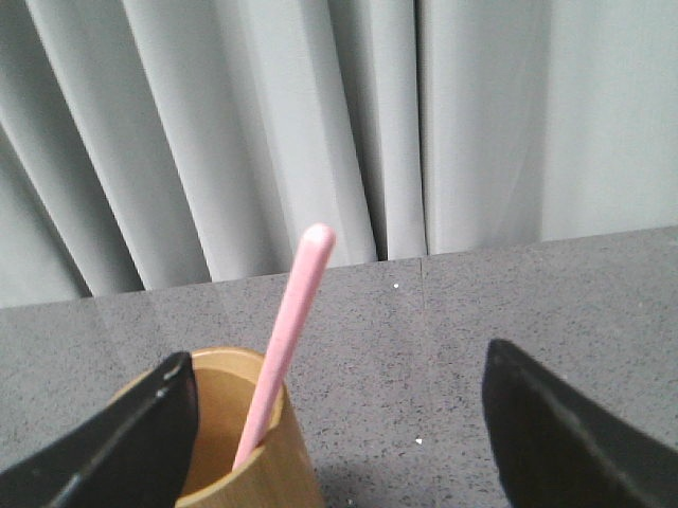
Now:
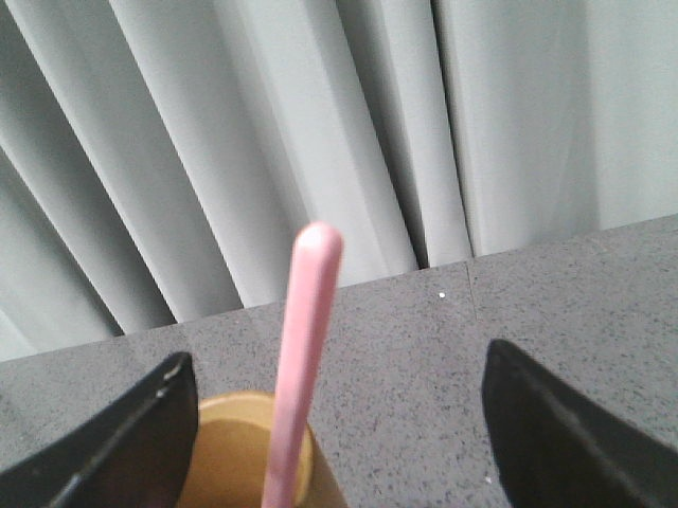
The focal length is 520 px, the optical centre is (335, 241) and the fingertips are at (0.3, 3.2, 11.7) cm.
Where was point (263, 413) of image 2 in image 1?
[242, 366]
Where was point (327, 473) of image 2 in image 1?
[294, 426]
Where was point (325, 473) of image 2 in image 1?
[293, 426]
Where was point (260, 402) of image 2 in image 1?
[241, 357]
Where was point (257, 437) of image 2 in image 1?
[235, 385]
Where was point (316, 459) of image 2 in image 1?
[285, 414]
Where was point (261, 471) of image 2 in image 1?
[237, 415]
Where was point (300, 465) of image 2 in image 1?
[273, 416]
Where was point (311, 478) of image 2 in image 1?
[280, 429]
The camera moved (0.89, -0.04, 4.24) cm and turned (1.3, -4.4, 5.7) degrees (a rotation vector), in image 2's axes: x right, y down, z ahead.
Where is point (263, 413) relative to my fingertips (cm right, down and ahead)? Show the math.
Same point in image 1: (242, 366)
Lens distortion: small
Corrected for the turn = (242, 366) rotated by (-1.3, 4.4, -5.7) degrees = (296, 384)
Parallax in x = 296 − 263 = 33 px
Pixels from centre = 296 − 335 = -39 px
Depth = (focal length × move right − pixels from centre × move ahead) ÷ parallax = (520 × 0.89 − (-39) × 4.24) ÷ 33 = (462.8 − (-165.36)) ÷ 33 = 628.16 ÷ 33 = 19.0 cm
Right of the camera = (x − centre x) × depth ÷ focal length = (263 − 335) × 19.0 ÷ 520 = -2.6 cm
Down from the camera = (y − centre y) × depth ÷ focal length = (413 − 241) × 19.0 ÷ 520 = 6.3 cm
Offset = (right, down, depth) − fingertips = (-2.6, 6.3, 19.0) − (0.3, 3.2, 11.7) = (-2.9, 3.1, 7.3) cm
Between the fingers? no
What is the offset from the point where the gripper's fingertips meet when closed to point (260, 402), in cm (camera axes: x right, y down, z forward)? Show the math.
Same point in image 1: (241, 357)
Lens distortion: small
Corrected for the turn = (241, 357) rotated by (-1.3, 4.4, -5.7) degrees = (294, 375)
Parallax in x = 294 − 260 = 34 px
Pixels from centre = 294 − 335 = -41 px
Depth = (focal length × move right − pixels from centre × move ahead) ÷ parallax = (520 × 0.89 − (-41) × 4.24) ÷ 34 = (462.8 − (-173.84)) ÷ 34 = 636.64 ÷ 34 = 18.7 cm
Right of the camera = (x − centre x) × depth ÷ focal length = (260 − 335) × 18.7 ÷ 520 = -2.7 cm
Down from the camera = (y − centre y) × depth ÷ focal length = (402 − 241) × 18.7 ÷ 520 = 5.8 cm
Offset = (right, down, depth) − fingertips = (-2.7, 5.8, 18.7) − (0.3, 3.2, 11.7) = (-3.0, 2.6, 7.0) cm
Between the fingers? no
